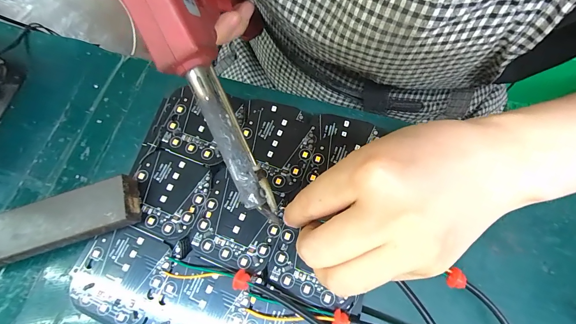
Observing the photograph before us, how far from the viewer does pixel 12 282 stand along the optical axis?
0.20 meters

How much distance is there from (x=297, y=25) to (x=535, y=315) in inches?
9.31

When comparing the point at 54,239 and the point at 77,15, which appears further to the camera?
the point at 77,15

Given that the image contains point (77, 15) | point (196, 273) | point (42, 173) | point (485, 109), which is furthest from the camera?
point (77, 15)

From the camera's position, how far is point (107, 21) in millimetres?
485

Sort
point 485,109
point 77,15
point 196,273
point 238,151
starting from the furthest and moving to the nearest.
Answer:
1. point 77,15
2. point 485,109
3. point 196,273
4. point 238,151

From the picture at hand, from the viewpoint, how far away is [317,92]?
311 millimetres

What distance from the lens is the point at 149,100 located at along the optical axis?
23.9 centimetres

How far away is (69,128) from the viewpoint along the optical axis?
235mm

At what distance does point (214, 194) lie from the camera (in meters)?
0.20

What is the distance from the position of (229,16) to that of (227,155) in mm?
107

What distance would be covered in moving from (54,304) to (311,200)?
18.5 centimetres

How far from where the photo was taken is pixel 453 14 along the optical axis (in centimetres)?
14.0

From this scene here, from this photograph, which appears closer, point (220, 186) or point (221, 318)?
point (221, 318)

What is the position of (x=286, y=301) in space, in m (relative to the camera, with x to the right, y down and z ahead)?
(0.000, 0.081, 0.173)

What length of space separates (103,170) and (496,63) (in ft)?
0.92

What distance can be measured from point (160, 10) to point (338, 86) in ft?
0.59

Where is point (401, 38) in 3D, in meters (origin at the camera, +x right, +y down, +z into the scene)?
(0.063, -0.068, 0.160)

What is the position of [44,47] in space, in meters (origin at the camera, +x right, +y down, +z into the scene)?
(-0.214, -0.101, 0.262)

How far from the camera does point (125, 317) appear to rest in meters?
0.18

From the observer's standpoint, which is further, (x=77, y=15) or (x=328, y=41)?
(x=77, y=15)

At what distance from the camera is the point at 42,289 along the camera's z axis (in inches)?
7.80

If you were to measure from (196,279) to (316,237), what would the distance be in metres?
0.09
